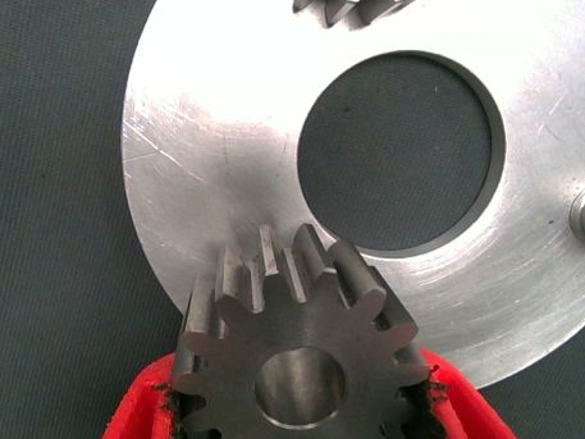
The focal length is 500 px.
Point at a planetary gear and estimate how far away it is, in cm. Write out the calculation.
Location: (295, 362)
Edge pixels: (188, 307), (407, 415)
Apparent span = √((407 − 188)² + (415 − 307)²) = 244 px
True span ≈ 4.1 cm
Depth = focal length × true span ÷ apparent span = 500 × 4.1 ÷ 244 = 8.4 cm
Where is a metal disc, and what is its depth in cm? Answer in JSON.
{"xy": [543, 14], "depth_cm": 10.0}
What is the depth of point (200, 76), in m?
0.103
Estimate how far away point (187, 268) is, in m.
0.114
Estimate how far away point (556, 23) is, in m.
0.101
